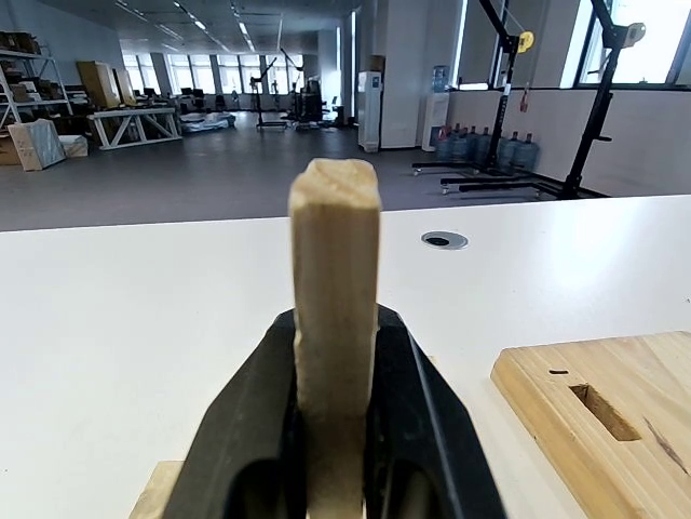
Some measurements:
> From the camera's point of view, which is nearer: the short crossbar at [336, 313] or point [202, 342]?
Should be the short crossbar at [336, 313].
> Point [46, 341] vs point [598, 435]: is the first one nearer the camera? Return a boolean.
False
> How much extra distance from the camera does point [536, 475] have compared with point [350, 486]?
3.8 inches farther.
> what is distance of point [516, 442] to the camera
I'd say 7.1 inches.
